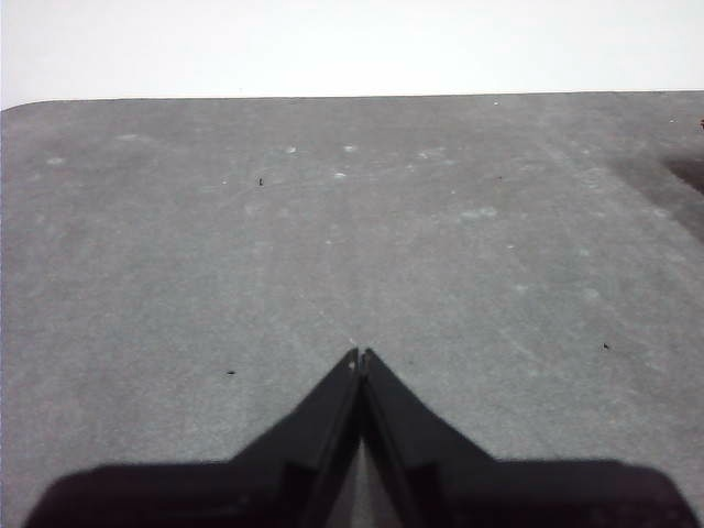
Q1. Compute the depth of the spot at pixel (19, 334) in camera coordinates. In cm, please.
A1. about 29.7 centimeters

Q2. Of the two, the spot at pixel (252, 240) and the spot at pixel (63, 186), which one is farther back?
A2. the spot at pixel (63, 186)

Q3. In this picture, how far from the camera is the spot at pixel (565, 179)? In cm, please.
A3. about 48.7 centimeters

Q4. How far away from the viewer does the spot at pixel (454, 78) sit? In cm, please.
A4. about 70.3 centimeters

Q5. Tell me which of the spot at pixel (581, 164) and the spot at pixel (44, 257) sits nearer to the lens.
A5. the spot at pixel (44, 257)

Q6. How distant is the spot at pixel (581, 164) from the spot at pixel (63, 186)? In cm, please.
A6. about 50.4 centimeters

